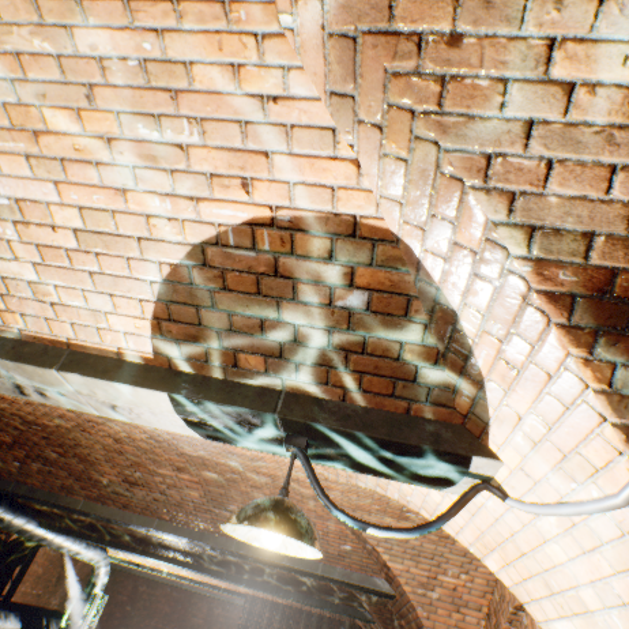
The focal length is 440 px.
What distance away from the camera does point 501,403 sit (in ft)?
5.71

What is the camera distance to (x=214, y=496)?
18.7ft

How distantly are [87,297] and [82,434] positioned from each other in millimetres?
3768

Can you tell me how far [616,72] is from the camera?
1.02 meters

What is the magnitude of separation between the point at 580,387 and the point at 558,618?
151 centimetres

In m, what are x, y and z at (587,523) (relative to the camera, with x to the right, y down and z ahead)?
(1.02, 0.78, 1.66)

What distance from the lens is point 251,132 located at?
1418mm

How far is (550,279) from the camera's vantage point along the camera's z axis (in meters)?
1.27

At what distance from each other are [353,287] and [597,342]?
836 mm

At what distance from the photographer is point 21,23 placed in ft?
4.41

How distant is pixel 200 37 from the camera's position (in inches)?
49.1

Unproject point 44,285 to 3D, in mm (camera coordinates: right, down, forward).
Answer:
(-1352, -151, 2179)

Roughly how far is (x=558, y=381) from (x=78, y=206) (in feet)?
6.37

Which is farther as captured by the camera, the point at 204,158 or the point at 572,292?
the point at 204,158

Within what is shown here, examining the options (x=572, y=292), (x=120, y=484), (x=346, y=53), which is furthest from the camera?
(x=120, y=484)

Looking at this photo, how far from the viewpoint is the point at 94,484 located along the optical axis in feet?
21.0

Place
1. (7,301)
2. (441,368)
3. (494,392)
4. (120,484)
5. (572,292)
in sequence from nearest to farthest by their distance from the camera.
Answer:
(572,292)
(494,392)
(441,368)
(7,301)
(120,484)

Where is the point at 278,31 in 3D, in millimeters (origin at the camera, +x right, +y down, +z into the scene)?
(-101, -794, 1189)

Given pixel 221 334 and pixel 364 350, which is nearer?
pixel 364 350

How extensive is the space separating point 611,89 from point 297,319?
1317mm

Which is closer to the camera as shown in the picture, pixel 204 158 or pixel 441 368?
pixel 204 158

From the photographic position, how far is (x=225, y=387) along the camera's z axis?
2.27 meters

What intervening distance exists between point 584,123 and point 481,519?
2.16m
